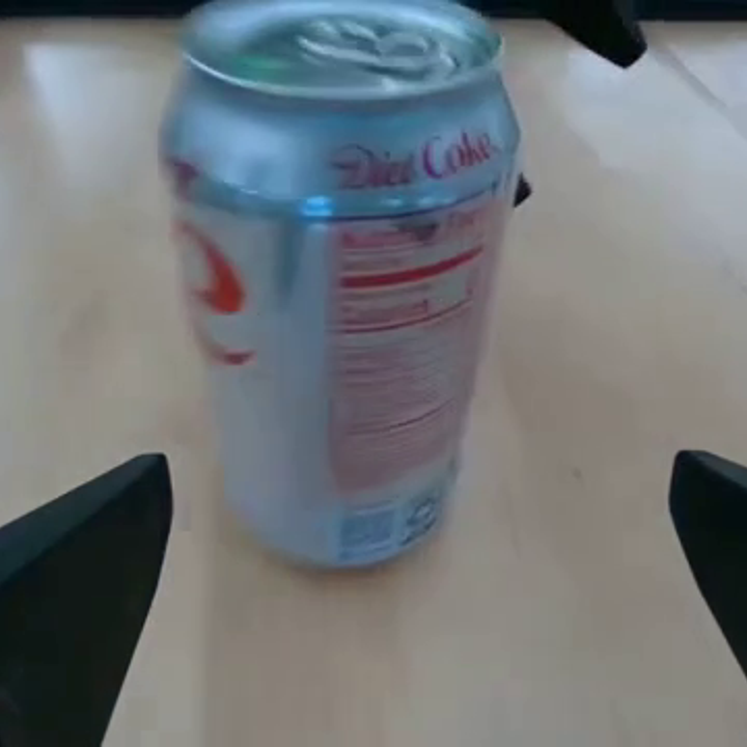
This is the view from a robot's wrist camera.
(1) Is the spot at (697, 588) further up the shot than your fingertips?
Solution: no
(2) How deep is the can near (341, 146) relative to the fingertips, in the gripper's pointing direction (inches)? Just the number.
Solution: 0.6
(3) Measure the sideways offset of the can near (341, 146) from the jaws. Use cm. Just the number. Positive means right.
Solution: -1.3
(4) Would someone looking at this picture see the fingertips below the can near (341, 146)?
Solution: yes
